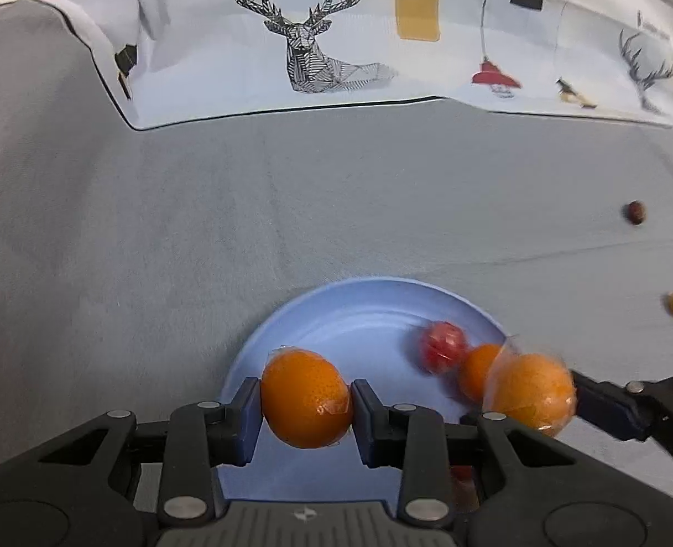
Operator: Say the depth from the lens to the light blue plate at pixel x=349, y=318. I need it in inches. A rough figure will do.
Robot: 10 in
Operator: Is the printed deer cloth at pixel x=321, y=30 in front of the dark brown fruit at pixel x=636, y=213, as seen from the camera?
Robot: No
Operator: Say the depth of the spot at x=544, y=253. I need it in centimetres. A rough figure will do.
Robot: 33 cm
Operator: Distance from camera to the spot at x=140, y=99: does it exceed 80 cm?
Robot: No
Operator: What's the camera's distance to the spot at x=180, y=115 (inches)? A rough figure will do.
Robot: 15 in
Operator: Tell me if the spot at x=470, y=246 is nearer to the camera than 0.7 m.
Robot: Yes
